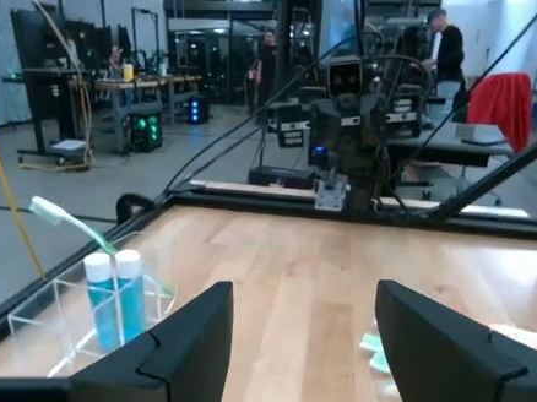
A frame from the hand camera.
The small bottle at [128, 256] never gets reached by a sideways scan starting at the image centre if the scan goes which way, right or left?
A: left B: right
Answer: B
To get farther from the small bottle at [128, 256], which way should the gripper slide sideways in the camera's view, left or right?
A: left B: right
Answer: B
